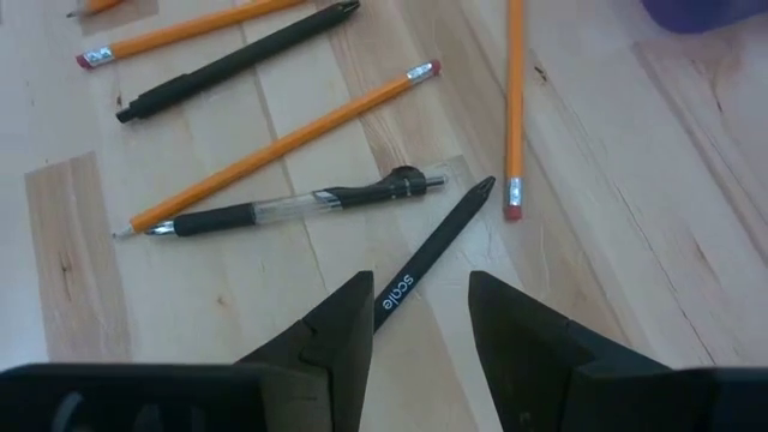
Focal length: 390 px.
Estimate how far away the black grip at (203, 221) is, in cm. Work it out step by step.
Actual size ~ 3.8 cm
Opposite edges: (174, 227), (253, 213)
Apparent size = sqrt((253 - 174)**2 + (227 - 213)**2) = 80 px
Depth = focal length * actual size / apparent size = 390 * 3.8 / 80 = 18.5 cm
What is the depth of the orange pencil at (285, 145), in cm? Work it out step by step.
Actual size ~ 18.7 cm
Opposite edges: (116, 236), (438, 63)
Apparent size = sqrt((438 - 116)**2 + (236 - 63)**2) = 366 px
Depth = focal length * actual size / apparent size = 390 * 18.7 / 366 = 19.9 cm
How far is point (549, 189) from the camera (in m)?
0.192
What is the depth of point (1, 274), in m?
0.188
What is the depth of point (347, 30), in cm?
21.9
